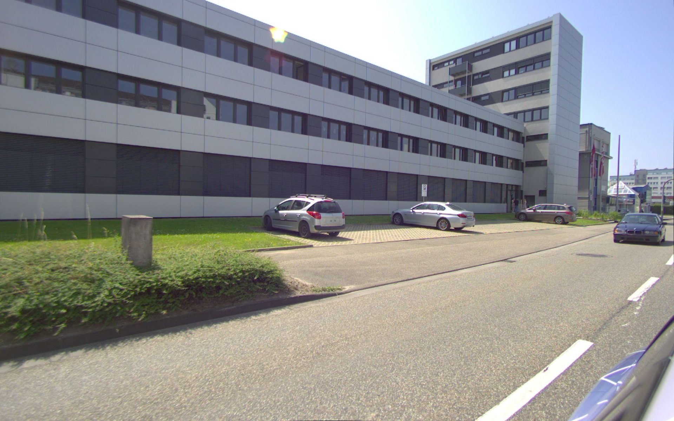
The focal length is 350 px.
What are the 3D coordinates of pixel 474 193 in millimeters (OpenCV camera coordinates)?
(14692, -1279, 36206)

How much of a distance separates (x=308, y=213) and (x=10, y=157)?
12.1 m

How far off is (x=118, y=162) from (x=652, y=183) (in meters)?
105

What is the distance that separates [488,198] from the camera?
38.0 m

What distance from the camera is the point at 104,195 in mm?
15636

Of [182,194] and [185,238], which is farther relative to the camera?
[182,194]

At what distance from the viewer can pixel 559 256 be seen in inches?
435

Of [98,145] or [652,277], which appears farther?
[98,145]

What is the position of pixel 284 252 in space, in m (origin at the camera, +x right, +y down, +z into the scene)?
(-1.36, 1.25, 9.79)

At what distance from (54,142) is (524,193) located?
1910 inches

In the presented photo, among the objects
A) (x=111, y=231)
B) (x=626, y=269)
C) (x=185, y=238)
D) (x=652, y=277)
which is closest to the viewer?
(x=652, y=277)

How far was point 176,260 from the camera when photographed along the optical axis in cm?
543

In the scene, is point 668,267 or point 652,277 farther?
point 668,267

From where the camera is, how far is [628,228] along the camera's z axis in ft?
52.0

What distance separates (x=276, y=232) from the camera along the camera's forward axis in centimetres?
1439

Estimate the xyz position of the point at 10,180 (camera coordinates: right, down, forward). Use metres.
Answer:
(-12.83, -0.99, 13.86)

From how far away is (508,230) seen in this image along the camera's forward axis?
1974cm

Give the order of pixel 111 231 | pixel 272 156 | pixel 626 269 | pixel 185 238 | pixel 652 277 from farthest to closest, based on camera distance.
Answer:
pixel 272 156 → pixel 111 231 → pixel 185 238 → pixel 626 269 → pixel 652 277

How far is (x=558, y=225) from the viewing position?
2546 cm

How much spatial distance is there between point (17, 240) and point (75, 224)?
4.42 m

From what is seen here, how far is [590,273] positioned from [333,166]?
17.9 m

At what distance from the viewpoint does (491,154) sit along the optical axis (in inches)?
1507

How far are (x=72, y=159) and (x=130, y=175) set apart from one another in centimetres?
225
